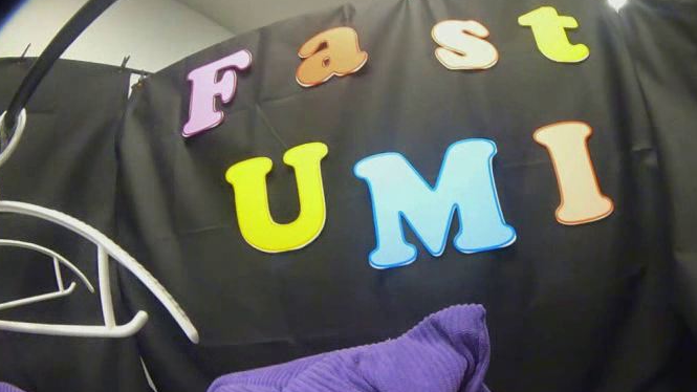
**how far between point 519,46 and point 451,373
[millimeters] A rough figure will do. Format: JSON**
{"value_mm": 867}

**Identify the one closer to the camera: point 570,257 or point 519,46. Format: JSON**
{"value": "point 570,257"}

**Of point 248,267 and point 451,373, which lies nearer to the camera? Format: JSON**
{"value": "point 451,373"}

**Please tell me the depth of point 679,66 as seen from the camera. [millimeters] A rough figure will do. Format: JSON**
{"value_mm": 401}

